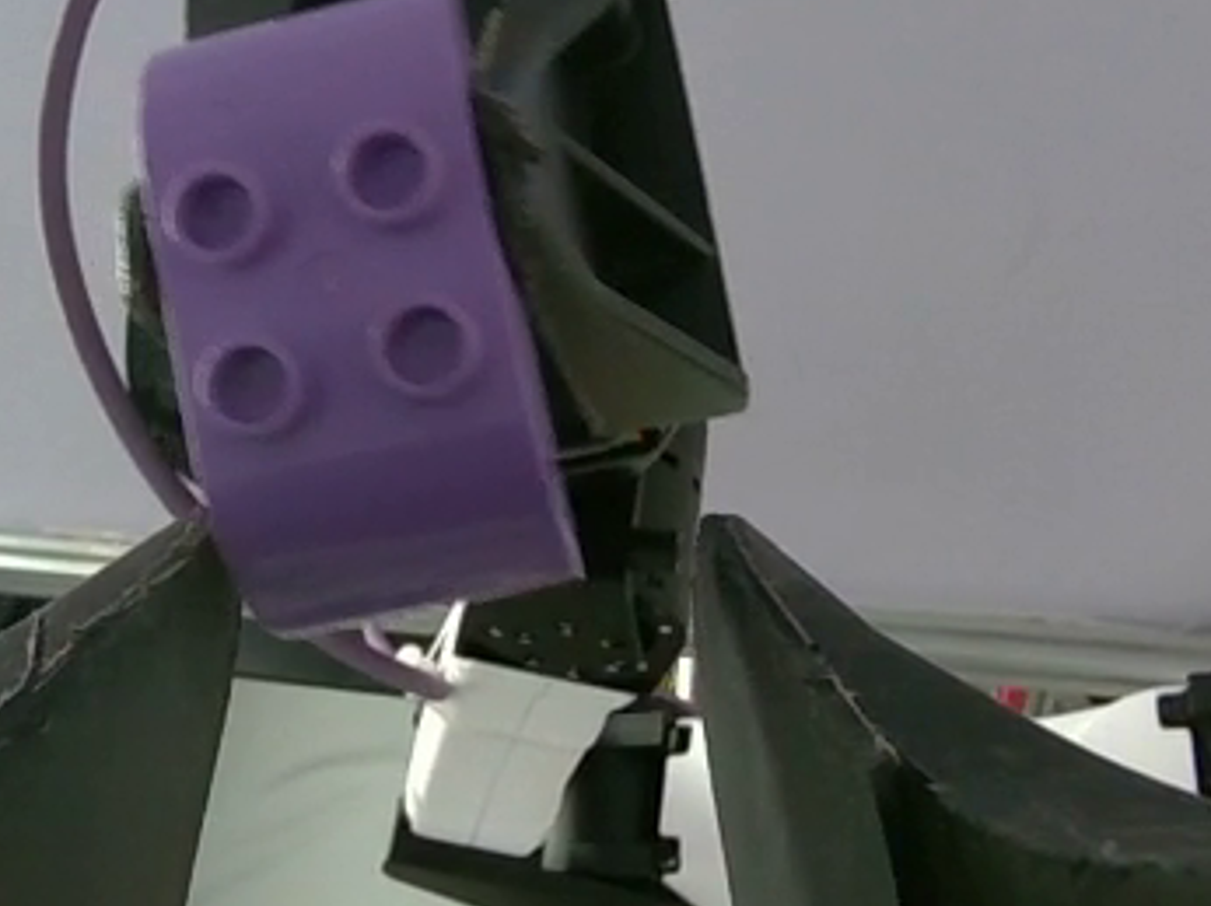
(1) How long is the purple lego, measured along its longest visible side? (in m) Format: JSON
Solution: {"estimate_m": 0.057}
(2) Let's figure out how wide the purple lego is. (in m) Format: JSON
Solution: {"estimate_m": 0.031}
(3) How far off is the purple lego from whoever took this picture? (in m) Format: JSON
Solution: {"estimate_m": 0.123}
